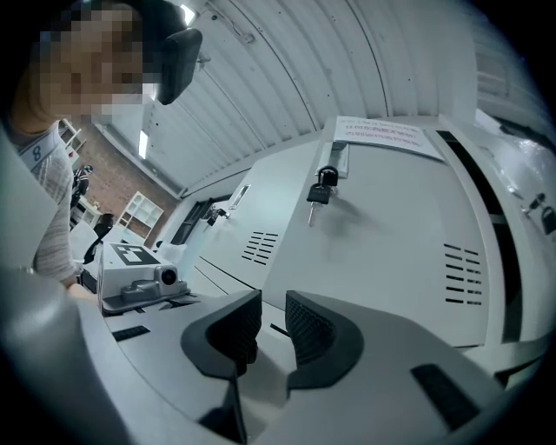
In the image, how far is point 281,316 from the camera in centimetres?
14.7

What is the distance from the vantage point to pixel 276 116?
46.26 inches

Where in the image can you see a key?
(326, 177)

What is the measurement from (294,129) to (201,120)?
1330 mm

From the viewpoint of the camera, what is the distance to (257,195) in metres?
0.350

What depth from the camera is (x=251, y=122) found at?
1.321m

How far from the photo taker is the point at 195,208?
11.116ft

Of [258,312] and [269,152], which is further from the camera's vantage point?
[269,152]

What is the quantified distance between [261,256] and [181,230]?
147.24 inches

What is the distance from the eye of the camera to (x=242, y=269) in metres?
0.229

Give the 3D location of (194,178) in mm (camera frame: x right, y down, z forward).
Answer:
(-2032, -1265, 2930)

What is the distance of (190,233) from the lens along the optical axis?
2625 millimetres

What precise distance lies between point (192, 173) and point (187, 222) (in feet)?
4.063

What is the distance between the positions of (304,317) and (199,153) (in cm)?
283.7

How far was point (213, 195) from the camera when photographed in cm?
279.0

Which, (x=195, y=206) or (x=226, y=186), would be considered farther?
(x=195, y=206)

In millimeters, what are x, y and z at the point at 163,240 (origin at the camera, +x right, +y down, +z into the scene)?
(-2907, 312, 2868)

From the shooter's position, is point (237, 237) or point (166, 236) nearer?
point (237, 237)
